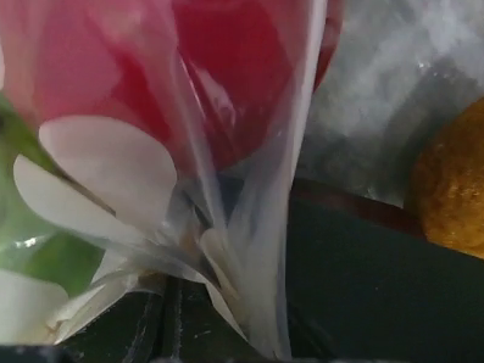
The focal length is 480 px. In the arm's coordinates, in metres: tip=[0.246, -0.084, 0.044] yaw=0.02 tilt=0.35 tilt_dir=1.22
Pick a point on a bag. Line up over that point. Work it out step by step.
Bag: at (29, 127)
Where the gripper would land: (165, 209)
Gap right in the image ≈ -0.040 m
Gap up in the image ≈ 0.040 m
Image right, in the arm's axes = (cos(yaw), sin(yaw)) = (cos(0.02), sin(0.02)) = (1.000, 0.020)
Image up, in the arm's axes = (-sin(yaw), cos(yaw)) = (-0.020, 1.000)
Move = gap right × image right + gap up × image up = -0.040 × (1.000, 0.020) + 0.040 × (-0.020, 1.000) = (-0.041, 0.039) m
New position = tip + move = (0.246, -0.084) + (-0.041, 0.039) = (0.205, -0.045) m
Distance to move = √((-0.041)² + 0.039²) = 0.057 m
Lined up already (within 0.02 m)? 0.057 ≥ 0.02, so no
